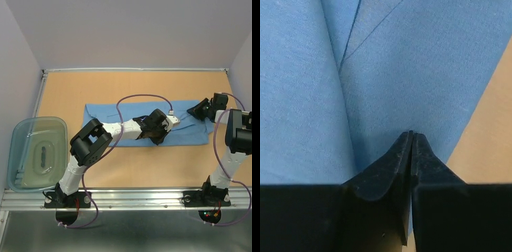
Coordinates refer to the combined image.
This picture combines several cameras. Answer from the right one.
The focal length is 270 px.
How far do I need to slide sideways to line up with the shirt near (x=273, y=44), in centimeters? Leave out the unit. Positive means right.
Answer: -6.3
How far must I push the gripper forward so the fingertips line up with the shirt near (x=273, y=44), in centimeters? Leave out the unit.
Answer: 1.8
